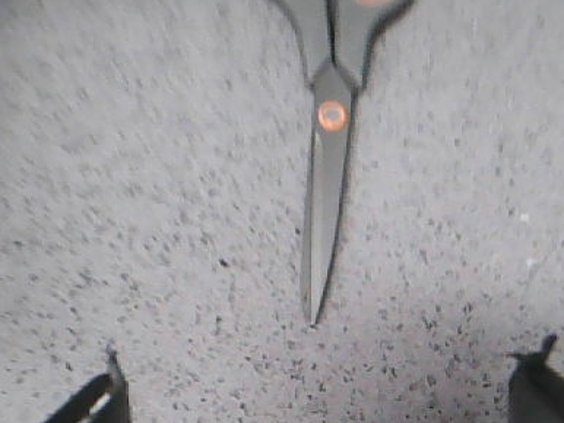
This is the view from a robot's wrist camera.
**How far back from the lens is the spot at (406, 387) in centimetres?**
24.7

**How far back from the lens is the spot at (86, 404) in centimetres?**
10.2

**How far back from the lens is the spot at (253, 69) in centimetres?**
28.8

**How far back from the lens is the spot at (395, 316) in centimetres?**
25.5

